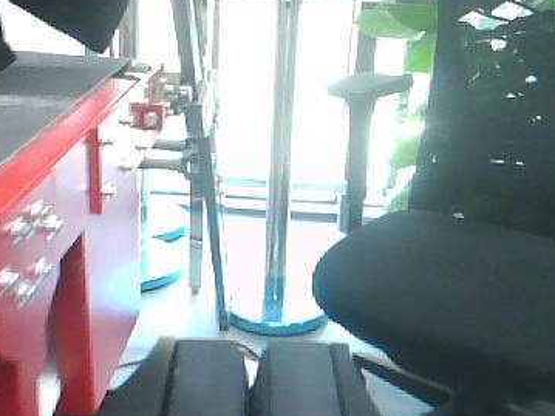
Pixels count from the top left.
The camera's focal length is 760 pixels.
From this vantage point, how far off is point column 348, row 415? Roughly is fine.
Point column 348, row 415 appears at a camera distance of 10 centimetres.
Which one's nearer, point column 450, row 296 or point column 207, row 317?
Between point column 450, row 296 and point column 207, row 317, the one that comes first in depth is point column 450, row 296.
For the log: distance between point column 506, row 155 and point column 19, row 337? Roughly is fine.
The direct distance between point column 506, row 155 and point column 19, row 337 works out to 109 centimetres.
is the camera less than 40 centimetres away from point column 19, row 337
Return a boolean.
False
